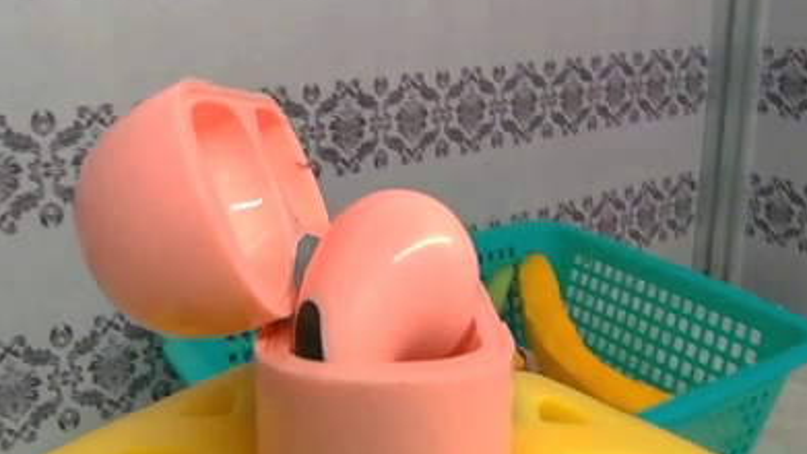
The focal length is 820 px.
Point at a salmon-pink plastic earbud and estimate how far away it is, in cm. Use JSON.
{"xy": [391, 292], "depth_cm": 6.5}
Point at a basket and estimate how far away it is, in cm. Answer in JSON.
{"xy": [680, 331], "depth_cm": 56.4}
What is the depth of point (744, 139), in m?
0.837
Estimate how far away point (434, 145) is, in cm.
64.2
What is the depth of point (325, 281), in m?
0.065
